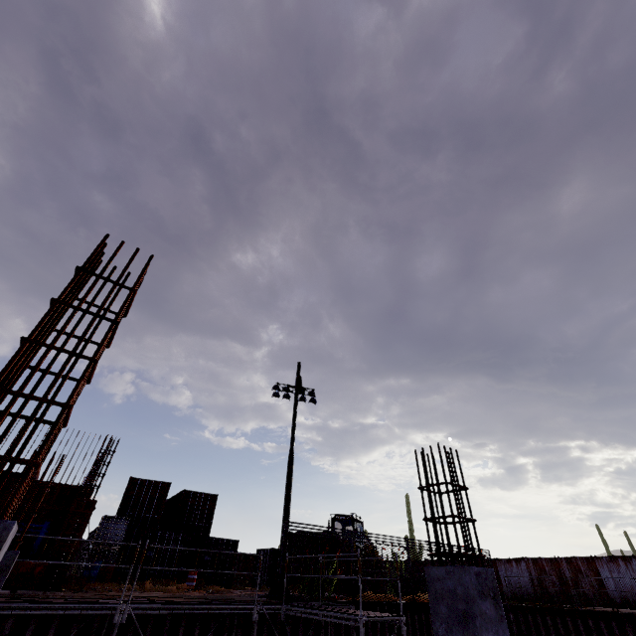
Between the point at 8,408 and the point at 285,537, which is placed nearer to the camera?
the point at 8,408

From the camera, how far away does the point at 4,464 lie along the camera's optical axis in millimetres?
2027

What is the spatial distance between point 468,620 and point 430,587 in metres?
0.53

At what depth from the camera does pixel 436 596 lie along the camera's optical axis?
3920mm

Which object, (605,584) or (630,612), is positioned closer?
(630,612)

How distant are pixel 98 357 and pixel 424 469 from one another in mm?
4692

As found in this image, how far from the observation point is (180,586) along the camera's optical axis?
1546 cm

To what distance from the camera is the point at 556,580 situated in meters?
19.2

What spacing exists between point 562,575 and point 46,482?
1109 inches

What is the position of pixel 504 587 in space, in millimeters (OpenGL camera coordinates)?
(12405, -17963, -21172)

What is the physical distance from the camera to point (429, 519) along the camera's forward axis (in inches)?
174

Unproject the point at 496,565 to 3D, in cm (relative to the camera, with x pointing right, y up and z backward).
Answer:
(1235, -1717, -2202)

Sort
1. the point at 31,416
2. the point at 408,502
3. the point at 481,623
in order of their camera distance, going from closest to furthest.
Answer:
the point at 31,416
the point at 481,623
the point at 408,502

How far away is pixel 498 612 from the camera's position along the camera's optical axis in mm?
3752

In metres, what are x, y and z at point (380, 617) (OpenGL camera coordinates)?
(1.61, -7.74, -8.22)

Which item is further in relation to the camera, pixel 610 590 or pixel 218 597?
pixel 610 590

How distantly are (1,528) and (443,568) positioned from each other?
4.46 meters

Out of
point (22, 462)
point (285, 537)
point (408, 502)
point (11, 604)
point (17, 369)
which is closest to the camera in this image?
point (22, 462)

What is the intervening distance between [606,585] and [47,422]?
27.3m

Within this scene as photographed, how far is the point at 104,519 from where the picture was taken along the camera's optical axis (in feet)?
52.5

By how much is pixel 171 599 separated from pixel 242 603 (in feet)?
7.18

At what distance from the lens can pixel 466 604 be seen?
363 cm

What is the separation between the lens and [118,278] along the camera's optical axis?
10.2 ft
